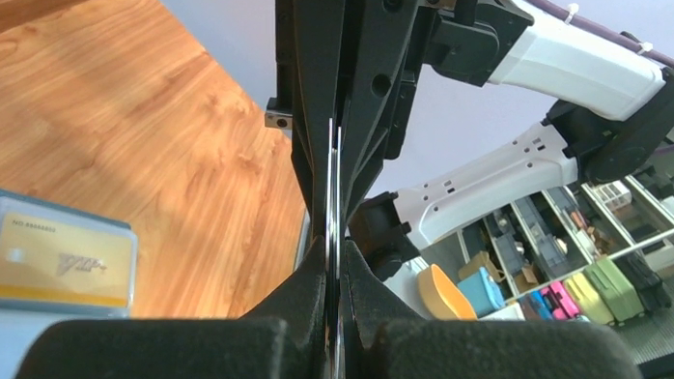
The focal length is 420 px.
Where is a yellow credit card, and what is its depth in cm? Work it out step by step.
Location: (63, 263)
Edges: (58, 302), (64, 224)
Span in the image = sqrt((64 - 58)^2 + (302 - 224)^2) = 78 px
Real span ≈ 5.3 cm
Depth = focal length * real span / span in the image = 420 * 5.3 / 78 = 28.5 cm
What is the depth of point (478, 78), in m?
0.285
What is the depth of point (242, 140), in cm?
59.7
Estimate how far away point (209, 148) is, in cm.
52.1
